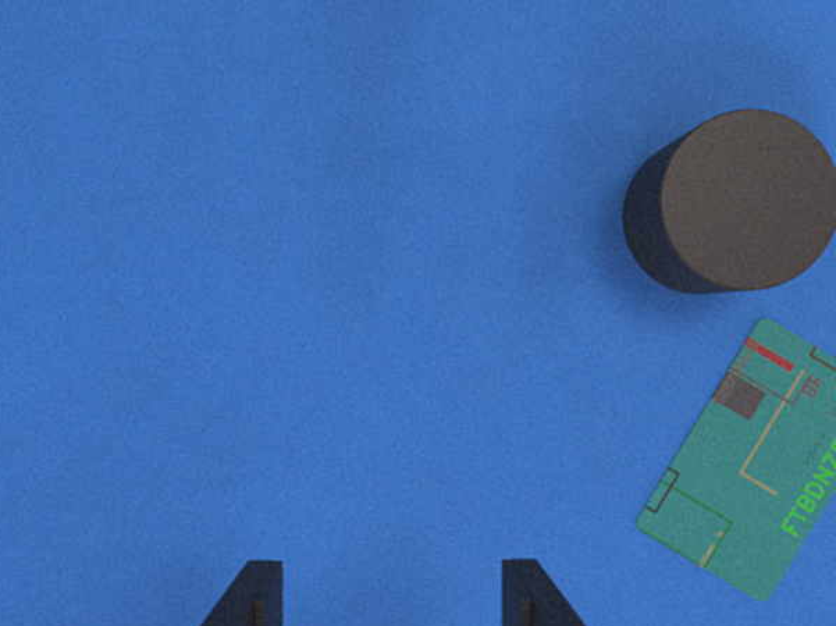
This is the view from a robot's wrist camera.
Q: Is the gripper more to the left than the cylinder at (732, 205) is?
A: yes
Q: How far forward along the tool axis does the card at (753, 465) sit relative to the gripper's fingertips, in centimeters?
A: Approximately 8 cm.
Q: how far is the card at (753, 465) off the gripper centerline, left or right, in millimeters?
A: Looks like 126 mm to the right.
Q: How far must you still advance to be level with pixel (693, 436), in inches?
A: Around 3 in to go.
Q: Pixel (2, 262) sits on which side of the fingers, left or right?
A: Pretty sure it's left.
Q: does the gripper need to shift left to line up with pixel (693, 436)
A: no
